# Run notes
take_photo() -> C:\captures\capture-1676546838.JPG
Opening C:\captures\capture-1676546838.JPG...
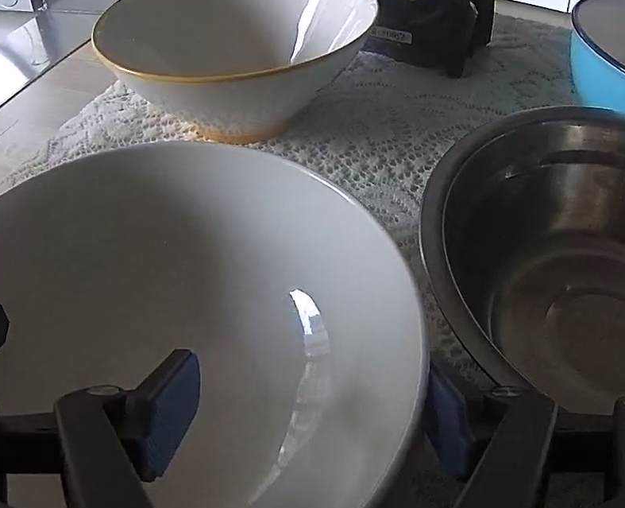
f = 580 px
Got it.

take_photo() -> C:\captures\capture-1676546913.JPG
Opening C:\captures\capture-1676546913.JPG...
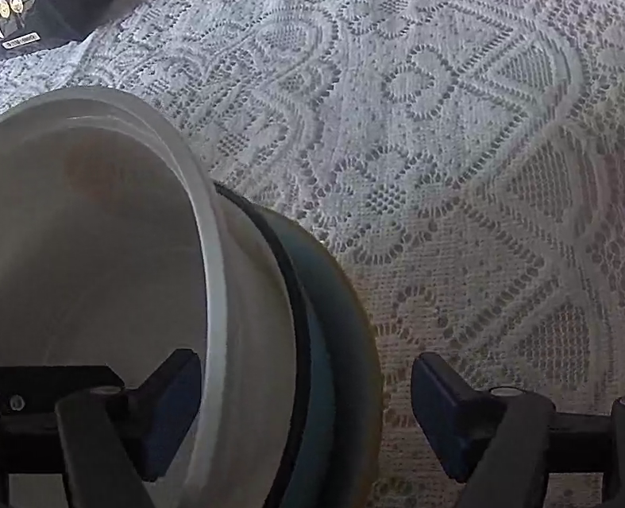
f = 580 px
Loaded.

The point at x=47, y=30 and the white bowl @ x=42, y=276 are 356 mm apart.
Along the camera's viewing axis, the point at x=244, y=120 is 320 mm out.
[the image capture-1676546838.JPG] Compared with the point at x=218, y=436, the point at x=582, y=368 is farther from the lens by 42 mm.
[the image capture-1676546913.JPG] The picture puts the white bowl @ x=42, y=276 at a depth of 165 mm.
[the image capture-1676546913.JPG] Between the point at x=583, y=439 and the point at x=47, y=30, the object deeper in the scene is the point at x=47, y=30.
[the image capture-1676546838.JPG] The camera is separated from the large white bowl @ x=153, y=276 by 194 mm.
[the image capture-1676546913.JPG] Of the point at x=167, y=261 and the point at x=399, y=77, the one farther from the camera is the point at x=399, y=77.
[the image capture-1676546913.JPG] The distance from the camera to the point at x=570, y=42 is 272 mm.
